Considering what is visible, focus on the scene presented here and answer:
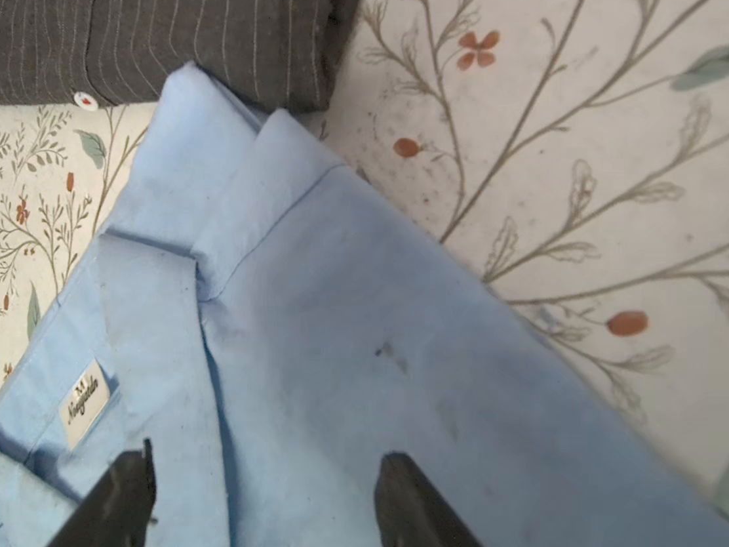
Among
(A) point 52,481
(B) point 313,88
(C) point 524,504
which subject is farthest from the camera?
(A) point 52,481

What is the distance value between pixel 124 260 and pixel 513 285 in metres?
0.137

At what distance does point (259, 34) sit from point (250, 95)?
0.064 ft

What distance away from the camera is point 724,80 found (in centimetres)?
12.7

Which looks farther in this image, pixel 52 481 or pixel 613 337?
pixel 52 481

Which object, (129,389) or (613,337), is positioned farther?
(129,389)

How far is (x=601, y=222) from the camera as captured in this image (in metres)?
0.135

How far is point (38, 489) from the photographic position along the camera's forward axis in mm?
181

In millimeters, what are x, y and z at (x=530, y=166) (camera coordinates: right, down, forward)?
(46, -30, 139)

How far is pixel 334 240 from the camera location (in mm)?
138

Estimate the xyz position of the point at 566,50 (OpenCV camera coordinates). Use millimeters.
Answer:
(55, -60, 136)

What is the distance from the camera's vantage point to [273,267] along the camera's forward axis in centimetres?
14.5

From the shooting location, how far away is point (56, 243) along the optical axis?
0.208 m

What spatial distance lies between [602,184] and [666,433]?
2.33 inches

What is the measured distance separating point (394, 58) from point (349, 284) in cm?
7.4

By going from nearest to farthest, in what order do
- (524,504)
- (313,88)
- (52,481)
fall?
1. (524,504)
2. (313,88)
3. (52,481)

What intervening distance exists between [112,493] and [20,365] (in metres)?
0.179

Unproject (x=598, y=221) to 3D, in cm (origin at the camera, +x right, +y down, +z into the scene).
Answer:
(6.0, -1.4, 13.5)

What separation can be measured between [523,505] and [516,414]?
0.019 meters

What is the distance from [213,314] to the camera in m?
0.151

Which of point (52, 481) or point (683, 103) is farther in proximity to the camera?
point (52, 481)

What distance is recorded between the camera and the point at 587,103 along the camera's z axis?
13.5 centimetres

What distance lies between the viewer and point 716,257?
12.8 centimetres
